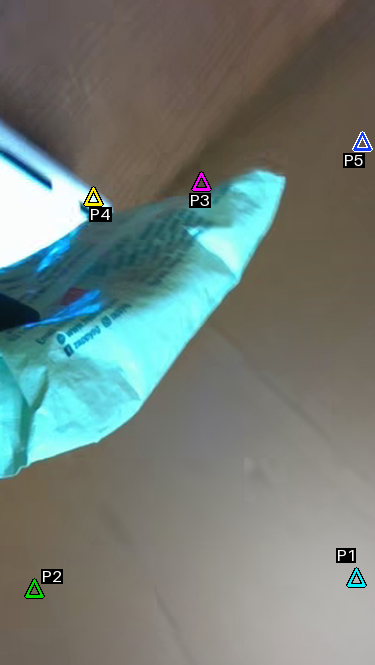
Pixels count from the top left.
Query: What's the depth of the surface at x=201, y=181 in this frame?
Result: Roughly 38.7 cm
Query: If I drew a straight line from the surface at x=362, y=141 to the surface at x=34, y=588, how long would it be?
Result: Roughly 39.8 cm
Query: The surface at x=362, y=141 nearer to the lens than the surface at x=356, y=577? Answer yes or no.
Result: No
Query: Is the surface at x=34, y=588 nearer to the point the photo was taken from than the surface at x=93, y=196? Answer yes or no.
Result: No
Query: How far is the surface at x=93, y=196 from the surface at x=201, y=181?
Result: Roughly 16.0 cm
